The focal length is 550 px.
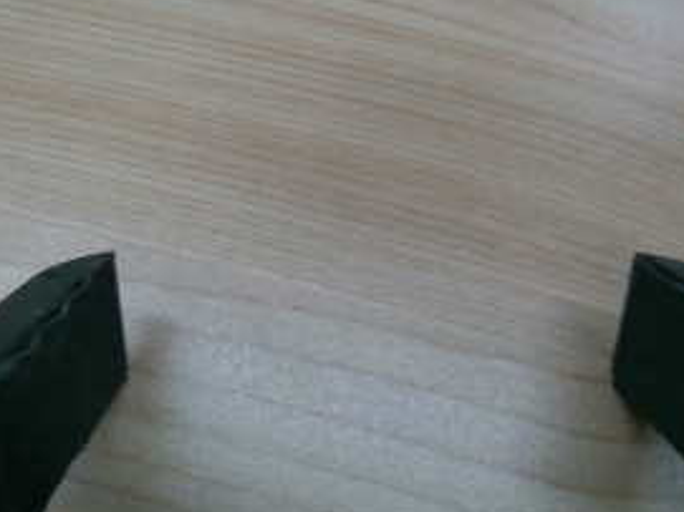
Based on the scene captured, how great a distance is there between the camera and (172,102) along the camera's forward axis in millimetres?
125

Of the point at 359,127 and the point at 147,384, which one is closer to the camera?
the point at 147,384

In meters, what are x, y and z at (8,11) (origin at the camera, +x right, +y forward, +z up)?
(-0.087, 0.137, 0.064)

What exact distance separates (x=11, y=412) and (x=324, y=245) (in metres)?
0.064

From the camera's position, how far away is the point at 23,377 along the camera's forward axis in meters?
0.059

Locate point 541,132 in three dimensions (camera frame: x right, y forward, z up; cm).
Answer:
(4.5, 12.4, 2.8)

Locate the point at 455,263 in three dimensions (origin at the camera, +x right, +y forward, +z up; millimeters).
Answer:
(22, 109, -1)

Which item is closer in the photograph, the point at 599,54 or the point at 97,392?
the point at 97,392

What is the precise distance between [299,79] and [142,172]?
43 millimetres

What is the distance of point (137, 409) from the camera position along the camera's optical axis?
9.4cm

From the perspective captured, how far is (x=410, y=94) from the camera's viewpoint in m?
0.128

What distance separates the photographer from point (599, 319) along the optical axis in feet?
0.343

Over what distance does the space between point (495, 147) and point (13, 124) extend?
10.9 centimetres

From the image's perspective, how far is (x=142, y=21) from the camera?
0.449ft

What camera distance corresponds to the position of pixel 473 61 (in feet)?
0.436

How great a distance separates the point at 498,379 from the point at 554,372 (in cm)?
1.0

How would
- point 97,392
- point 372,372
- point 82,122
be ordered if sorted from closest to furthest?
1. point 97,392
2. point 372,372
3. point 82,122

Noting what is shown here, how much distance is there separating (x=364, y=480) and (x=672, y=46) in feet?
0.418

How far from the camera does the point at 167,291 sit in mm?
104

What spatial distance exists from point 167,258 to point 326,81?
0.185 ft

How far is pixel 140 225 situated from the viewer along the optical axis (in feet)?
0.362

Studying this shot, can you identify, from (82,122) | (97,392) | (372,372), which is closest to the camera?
(97,392)

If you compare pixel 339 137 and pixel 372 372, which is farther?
pixel 339 137
